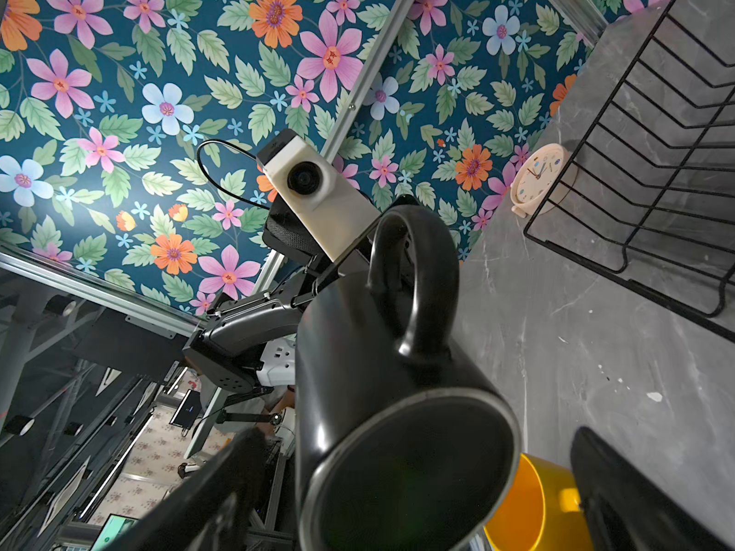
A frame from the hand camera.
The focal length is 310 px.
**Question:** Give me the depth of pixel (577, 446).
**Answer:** The camera is 8.2 centimeters from pixel (577, 446).

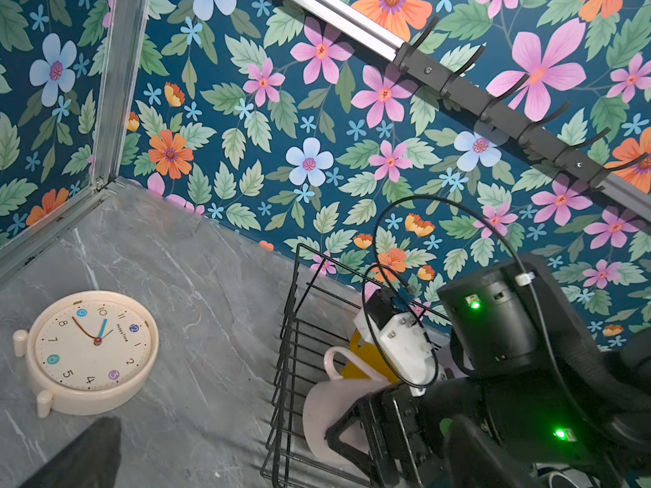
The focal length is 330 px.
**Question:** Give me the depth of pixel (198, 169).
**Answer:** The camera is 62.2 centimeters from pixel (198, 169).

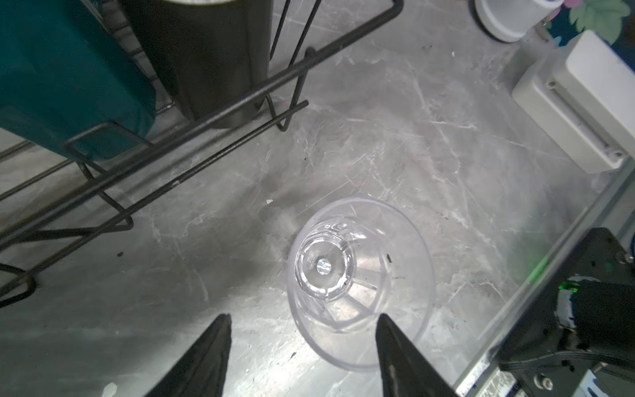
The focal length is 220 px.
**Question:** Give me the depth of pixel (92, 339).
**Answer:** The camera is 16.6 centimeters from pixel (92, 339).

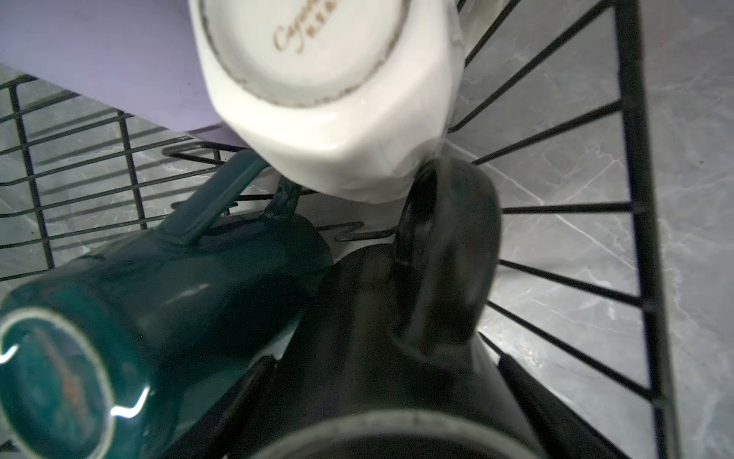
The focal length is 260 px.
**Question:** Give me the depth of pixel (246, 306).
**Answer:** The camera is 10.4 centimeters from pixel (246, 306).

